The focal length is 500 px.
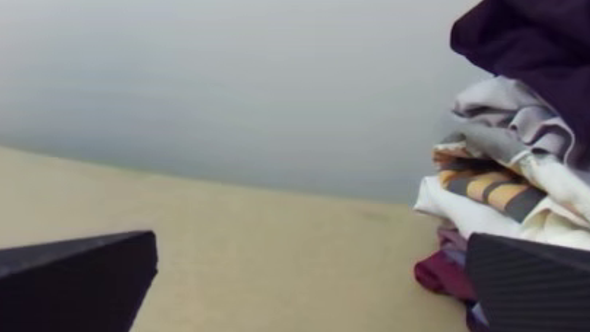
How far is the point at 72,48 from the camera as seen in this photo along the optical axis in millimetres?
666

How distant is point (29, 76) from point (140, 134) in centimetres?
22.0

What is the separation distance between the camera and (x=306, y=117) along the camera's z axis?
0.621 meters

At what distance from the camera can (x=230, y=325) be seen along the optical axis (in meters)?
0.336

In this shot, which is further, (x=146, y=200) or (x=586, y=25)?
(x=146, y=200)

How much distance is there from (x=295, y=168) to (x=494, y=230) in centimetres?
37.6

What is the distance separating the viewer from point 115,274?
0.287ft

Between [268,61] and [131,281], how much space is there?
54.0cm

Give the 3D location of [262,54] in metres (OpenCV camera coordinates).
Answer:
(-0.040, -0.138, 0.611)

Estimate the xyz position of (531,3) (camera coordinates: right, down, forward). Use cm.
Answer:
(16.3, -11.0, 30.5)

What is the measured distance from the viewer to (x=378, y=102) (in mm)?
598

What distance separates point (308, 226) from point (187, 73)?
0.898ft

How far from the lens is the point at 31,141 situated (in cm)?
72.4

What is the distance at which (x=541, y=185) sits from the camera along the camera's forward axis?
0.818 feet

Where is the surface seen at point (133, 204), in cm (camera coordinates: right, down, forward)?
(-17.8, 4.5, 53.1)

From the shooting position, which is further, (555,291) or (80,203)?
(80,203)

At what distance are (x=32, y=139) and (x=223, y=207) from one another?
39.5cm

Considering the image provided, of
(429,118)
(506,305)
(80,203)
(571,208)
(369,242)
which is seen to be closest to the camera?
(506,305)

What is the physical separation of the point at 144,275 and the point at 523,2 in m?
0.318

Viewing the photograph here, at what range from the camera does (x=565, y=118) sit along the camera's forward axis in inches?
9.64

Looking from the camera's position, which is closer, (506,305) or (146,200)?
(506,305)

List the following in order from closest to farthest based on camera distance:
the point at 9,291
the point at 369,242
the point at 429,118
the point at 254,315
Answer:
the point at 9,291
the point at 254,315
the point at 369,242
the point at 429,118

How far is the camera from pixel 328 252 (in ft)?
1.474
